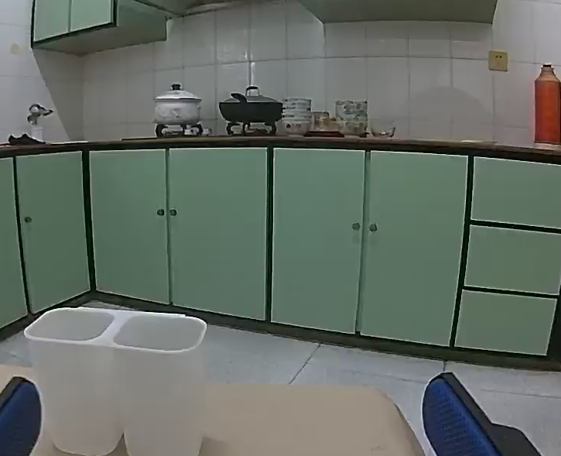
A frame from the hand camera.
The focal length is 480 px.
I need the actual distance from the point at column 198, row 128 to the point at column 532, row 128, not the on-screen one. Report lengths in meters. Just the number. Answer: 1.55
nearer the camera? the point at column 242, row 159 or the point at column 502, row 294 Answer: point at column 502, row 294
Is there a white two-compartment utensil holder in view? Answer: Yes.
